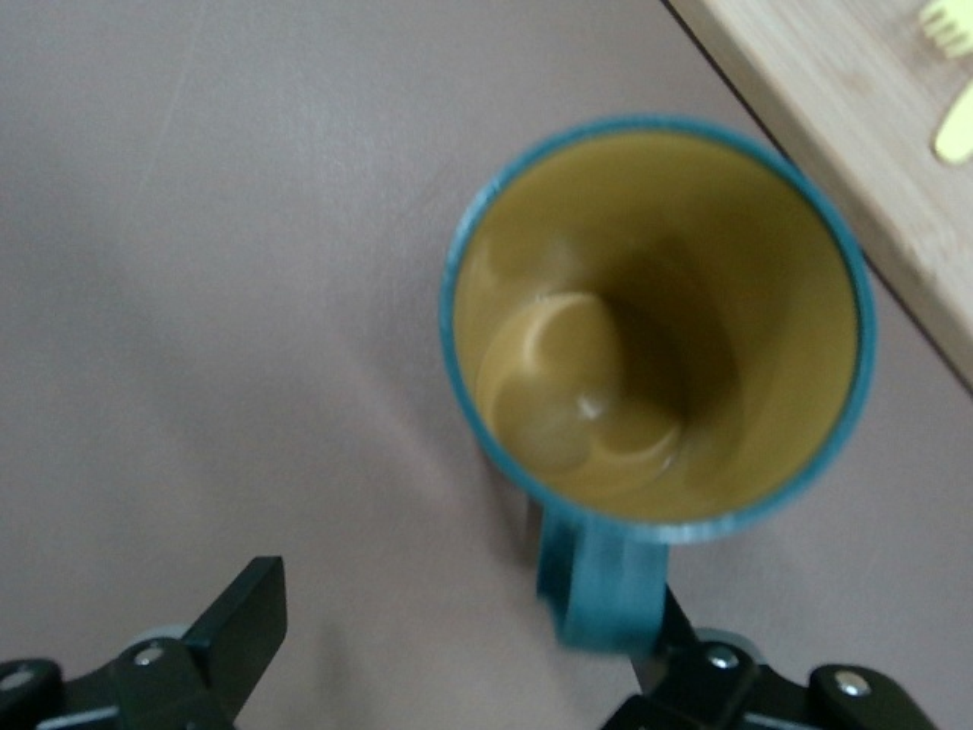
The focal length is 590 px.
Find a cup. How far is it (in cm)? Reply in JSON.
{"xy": [657, 318], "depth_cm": 19.1}
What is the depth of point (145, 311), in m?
0.208
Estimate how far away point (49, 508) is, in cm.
19.2
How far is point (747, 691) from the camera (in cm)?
9.7
